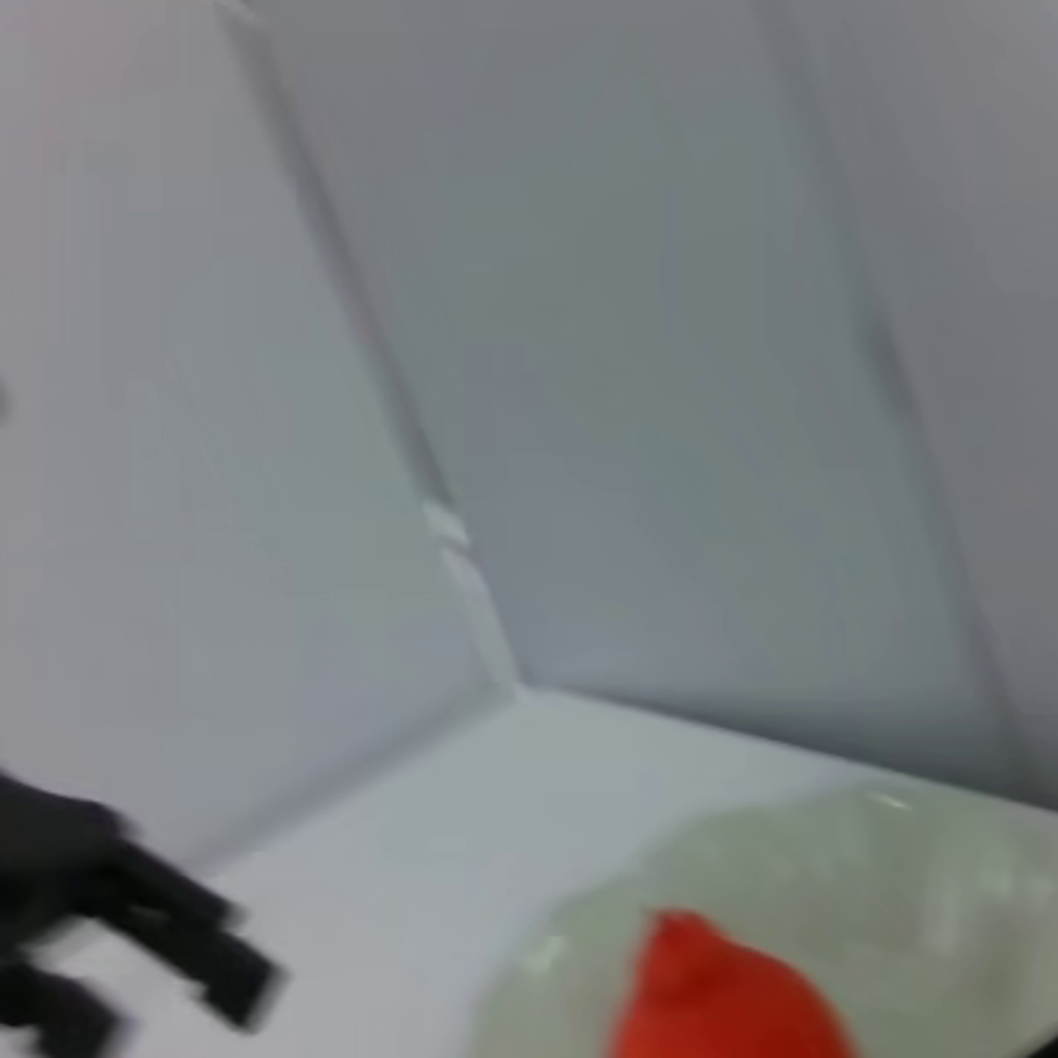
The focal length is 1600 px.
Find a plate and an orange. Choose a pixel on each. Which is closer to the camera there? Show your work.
Plate: pixel (953, 897), depth ~ 61.1 cm
Orange: pixel (728, 1030), depth ~ 49.5 cm
Compare the depths: 49.5 < 61.1
Closer: orange
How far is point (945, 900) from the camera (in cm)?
60.9
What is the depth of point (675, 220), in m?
0.75
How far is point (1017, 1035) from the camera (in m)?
0.54
